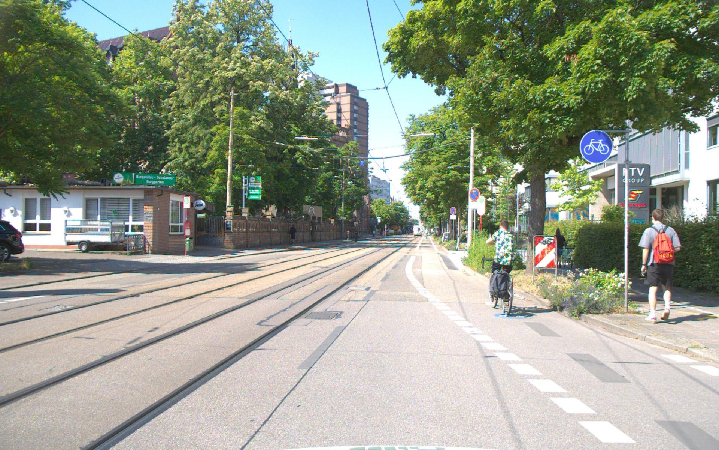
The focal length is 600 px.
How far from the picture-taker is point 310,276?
19.6 metres

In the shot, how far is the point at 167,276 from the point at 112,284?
8.10 feet

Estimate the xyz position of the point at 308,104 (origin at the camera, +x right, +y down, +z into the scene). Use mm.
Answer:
(-6296, -12232, 66587)

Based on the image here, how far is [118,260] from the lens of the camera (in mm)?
27554

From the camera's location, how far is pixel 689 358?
727 centimetres

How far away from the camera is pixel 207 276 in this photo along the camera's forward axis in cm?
1939

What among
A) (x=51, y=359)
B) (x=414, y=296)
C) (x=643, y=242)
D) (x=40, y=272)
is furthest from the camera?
(x=40, y=272)

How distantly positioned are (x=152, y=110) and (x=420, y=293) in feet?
198

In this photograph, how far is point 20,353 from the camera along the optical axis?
7.34m

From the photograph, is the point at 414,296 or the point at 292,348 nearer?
the point at 292,348

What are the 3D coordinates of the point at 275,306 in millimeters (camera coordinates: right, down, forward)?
(-1800, 1623, 12032)

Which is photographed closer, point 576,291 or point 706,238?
point 576,291

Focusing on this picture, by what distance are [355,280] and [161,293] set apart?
6.03 meters

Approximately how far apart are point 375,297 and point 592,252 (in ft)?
45.1

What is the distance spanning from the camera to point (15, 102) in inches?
846

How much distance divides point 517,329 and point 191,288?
9.14 meters

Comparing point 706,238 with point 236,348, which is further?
point 706,238

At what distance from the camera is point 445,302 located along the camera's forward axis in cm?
1286

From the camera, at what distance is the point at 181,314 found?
35.3 ft

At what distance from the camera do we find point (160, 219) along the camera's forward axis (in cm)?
3312

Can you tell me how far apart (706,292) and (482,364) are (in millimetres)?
9958

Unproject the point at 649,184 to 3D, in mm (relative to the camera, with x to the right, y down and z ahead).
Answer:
(17932, -2232, 38134)

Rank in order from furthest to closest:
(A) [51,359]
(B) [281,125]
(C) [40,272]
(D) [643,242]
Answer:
(B) [281,125] > (C) [40,272] > (D) [643,242] > (A) [51,359]
